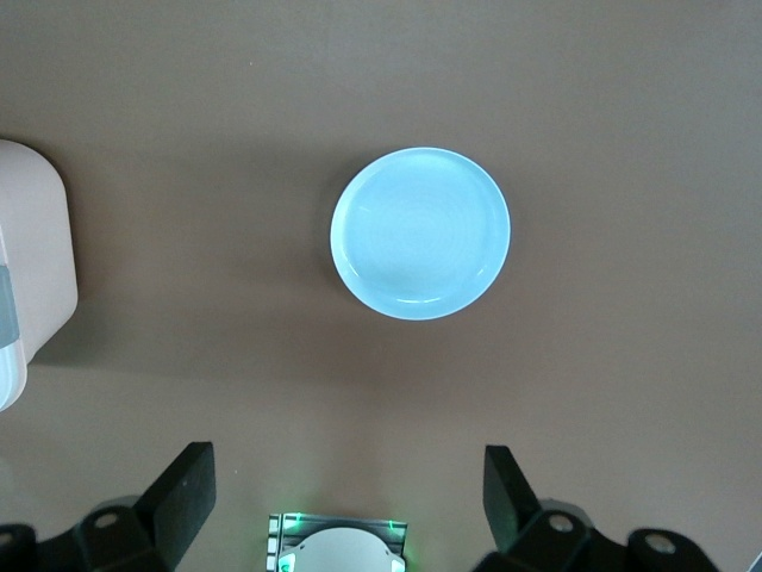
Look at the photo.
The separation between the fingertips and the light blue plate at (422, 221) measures thirty-five centimetres.
